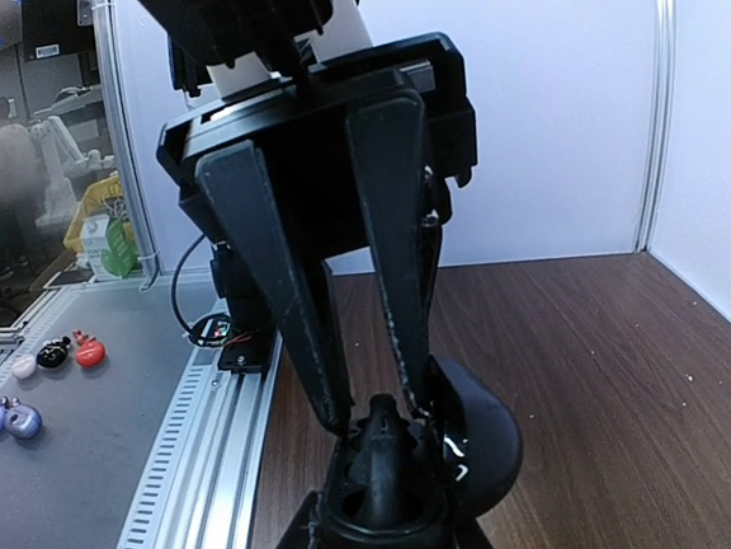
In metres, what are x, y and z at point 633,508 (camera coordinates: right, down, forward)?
(0.246, 0.215, 0.301)

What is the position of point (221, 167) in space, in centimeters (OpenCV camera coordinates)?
(-3.8, -2.8, 10.6)

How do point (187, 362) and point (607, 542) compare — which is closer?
point (607, 542)

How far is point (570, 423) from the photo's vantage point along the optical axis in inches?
16.08

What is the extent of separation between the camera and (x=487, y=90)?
0.67 metres

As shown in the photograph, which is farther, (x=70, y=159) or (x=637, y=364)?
(x=70, y=159)

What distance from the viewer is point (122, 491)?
356 millimetres

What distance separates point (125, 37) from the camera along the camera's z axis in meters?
0.58

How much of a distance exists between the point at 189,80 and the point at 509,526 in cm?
54.8

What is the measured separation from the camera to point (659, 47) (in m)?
0.61

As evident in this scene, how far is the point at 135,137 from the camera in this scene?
67.1cm

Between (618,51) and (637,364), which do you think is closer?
(637,364)

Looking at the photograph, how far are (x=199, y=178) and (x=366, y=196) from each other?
4.6 cm

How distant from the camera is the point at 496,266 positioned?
74.1cm

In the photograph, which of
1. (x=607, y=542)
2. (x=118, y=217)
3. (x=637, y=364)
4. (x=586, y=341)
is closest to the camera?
(x=607, y=542)

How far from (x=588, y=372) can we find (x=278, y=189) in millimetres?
491

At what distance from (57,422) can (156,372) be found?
159mm

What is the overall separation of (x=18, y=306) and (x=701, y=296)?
3.45 m

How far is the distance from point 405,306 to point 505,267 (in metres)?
0.68

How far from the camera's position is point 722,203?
550 millimetres

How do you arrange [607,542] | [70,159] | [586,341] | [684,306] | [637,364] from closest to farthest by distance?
[607,542] → [637,364] → [586,341] → [684,306] → [70,159]

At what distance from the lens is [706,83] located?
53.6 cm

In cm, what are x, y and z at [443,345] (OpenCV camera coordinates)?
(10.2, 9.2, 55.4)
